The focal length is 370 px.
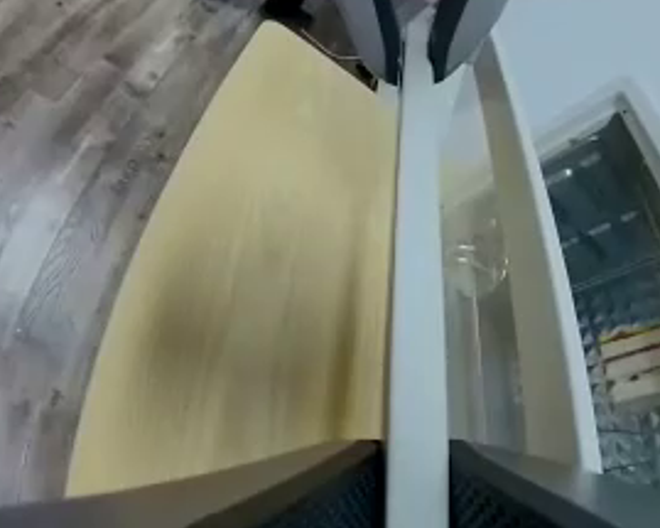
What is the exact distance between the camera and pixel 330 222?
346 mm

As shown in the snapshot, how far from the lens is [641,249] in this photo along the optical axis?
1.130 ft

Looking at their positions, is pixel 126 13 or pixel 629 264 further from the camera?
pixel 126 13

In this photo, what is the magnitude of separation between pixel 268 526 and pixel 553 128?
1.080 feet

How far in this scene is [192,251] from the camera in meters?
0.262

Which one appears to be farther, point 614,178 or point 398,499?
point 614,178

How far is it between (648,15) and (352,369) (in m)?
1.039

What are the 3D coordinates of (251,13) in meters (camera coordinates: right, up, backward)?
(-0.396, 1.118, -1.528)

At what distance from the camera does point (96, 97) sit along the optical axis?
99.9cm

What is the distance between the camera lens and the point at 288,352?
273 millimetres

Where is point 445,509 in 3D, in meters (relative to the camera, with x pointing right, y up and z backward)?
(0.028, -0.065, -0.084)

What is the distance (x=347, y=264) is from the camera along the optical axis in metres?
0.339

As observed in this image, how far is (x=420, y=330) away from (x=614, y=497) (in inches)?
2.70

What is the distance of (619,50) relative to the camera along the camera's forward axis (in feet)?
2.085

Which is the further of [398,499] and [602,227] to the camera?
[602,227]

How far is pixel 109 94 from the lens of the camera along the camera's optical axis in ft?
3.364

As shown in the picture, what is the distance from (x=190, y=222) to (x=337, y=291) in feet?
0.426
